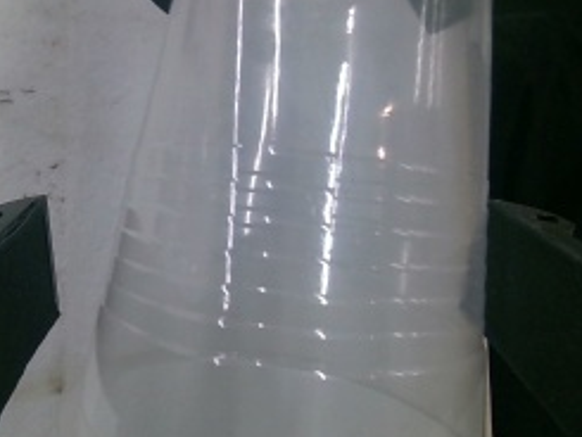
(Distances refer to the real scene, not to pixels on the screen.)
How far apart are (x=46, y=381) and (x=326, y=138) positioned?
11.7 cm

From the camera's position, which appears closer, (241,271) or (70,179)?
(241,271)

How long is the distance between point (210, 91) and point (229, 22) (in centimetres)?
2.1

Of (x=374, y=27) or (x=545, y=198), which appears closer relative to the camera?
(x=374, y=27)

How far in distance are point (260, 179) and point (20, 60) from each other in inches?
3.73

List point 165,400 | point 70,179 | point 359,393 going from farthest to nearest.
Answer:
point 70,179, point 165,400, point 359,393

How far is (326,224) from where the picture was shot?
0.461 ft

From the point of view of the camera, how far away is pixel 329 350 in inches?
4.87

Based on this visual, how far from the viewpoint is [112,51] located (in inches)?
6.81

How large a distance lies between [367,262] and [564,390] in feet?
0.179

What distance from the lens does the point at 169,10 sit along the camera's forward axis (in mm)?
171

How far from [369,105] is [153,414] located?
0.342ft

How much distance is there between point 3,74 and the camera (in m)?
0.163

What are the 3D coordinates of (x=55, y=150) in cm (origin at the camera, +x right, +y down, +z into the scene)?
(-8.0, -2.3, 16.5)

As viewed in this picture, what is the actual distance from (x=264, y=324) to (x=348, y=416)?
0.101 ft

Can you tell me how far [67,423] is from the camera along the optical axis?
6.22 inches

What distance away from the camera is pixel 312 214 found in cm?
14.3

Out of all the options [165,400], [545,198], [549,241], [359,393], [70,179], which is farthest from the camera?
[545,198]

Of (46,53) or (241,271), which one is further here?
(46,53)

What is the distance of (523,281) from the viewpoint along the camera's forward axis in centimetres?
9.5

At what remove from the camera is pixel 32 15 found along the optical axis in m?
0.168

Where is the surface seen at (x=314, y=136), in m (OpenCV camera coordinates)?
(0.006, -0.023, 0.149)

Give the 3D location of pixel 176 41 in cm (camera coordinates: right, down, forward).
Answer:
(-3.8, -5.8, 16.6)
